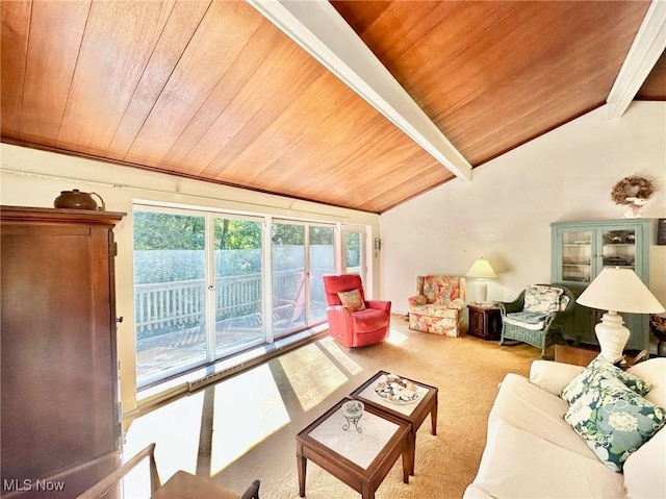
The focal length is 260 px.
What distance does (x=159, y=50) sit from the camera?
1.40m

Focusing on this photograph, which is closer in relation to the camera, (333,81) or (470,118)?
(333,81)

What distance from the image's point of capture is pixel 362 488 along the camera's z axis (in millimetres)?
1190

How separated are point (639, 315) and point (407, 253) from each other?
10.3ft

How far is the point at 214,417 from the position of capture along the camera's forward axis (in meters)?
2.19

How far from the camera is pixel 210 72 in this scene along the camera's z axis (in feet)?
5.22

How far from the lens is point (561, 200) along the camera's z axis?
3879 millimetres

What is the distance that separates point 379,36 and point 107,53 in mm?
1577

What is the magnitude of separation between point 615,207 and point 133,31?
5289 mm

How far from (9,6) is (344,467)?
2.49 metres

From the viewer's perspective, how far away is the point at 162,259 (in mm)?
2668

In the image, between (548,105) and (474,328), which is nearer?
(548,105)

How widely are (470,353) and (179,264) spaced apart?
370 cm

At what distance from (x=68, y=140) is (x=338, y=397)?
2.92 m

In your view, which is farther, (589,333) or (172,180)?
(589,333)

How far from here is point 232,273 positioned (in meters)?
3.30

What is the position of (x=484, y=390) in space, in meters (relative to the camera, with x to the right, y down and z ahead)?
(1.47, 1.37, 2.57)

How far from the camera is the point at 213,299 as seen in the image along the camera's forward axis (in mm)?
3018

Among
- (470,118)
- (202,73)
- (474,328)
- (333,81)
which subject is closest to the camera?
(202,73)

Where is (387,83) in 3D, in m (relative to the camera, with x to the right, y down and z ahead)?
(0.43, -1.31, 2.09)

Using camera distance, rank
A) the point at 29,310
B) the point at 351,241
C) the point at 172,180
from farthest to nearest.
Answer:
1. the point at 351,241
2. the point at 172,180
3. the point at 29,310

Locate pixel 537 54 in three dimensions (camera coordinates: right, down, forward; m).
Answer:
(1.71, -1.63, 2.21)

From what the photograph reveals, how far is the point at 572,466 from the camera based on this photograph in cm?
117
